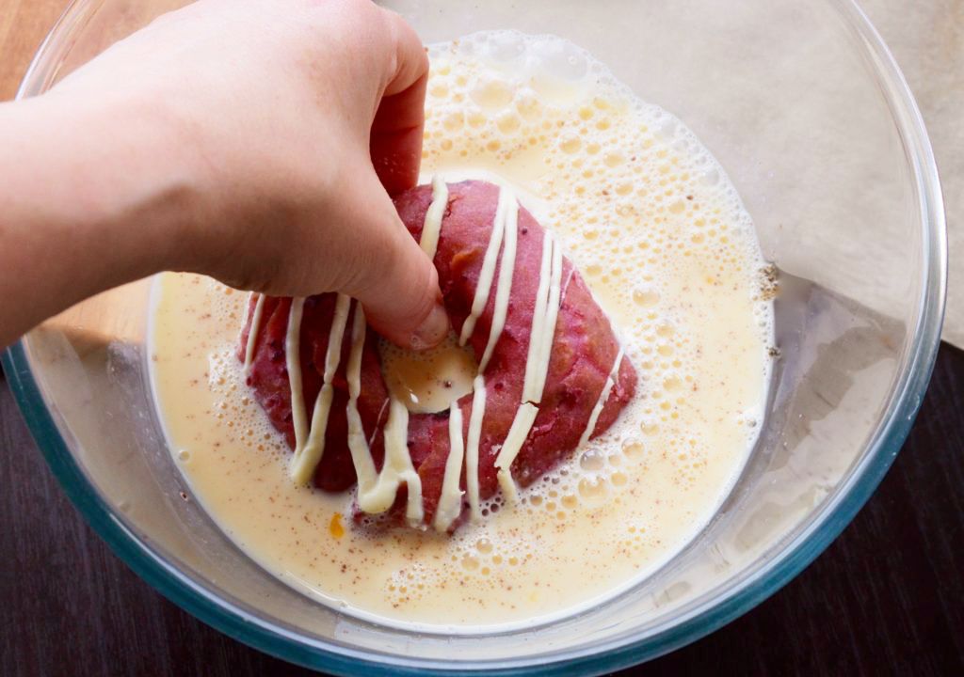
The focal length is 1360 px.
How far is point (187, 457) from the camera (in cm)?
33.7
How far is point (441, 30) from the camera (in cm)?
39.2
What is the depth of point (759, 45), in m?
0.370
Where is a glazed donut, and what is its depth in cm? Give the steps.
Position in the image: (510, 347)
Edge pixels: (281, 431), (600, 309)
Size in the image = √((600 − 281)² + (431 − 309)²) = 342 px
Real size ≈ 8.0 cm
Depth = focal length × real size ÷ size in the image = 1360 × 8.0 ÷ 342 = 31.8 cm
